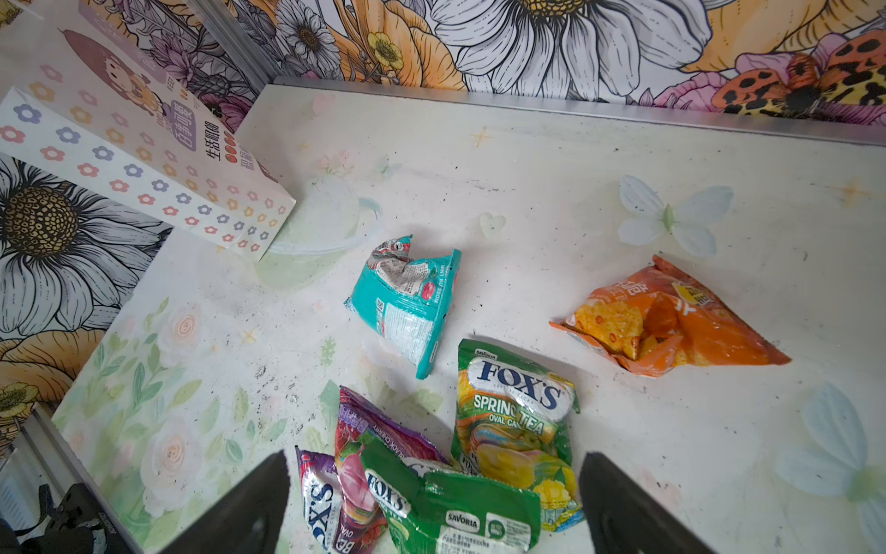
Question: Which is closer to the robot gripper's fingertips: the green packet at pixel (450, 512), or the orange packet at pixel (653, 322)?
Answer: the green packet

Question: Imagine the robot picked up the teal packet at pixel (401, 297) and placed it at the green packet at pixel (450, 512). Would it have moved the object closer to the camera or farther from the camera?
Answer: closer

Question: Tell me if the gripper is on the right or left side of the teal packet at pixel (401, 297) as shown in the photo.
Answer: right

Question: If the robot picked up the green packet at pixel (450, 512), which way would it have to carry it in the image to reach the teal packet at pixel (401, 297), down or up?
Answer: up

